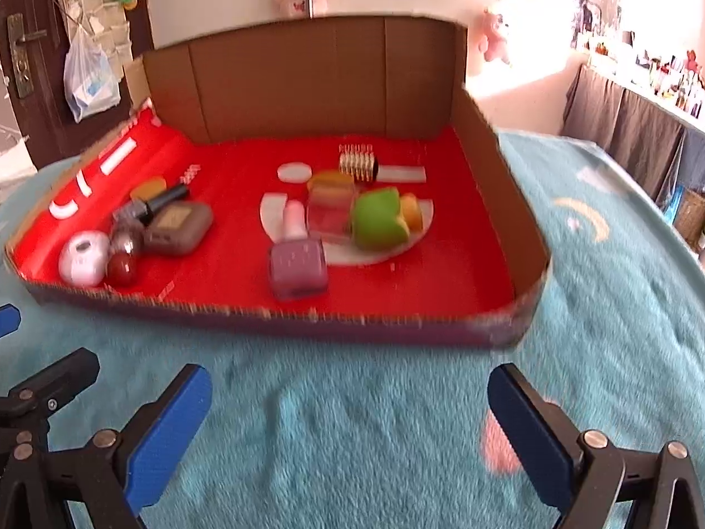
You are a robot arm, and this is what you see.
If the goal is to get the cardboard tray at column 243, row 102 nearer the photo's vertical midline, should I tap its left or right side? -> Left.
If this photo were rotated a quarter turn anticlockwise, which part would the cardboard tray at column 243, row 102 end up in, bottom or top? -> Bottom.
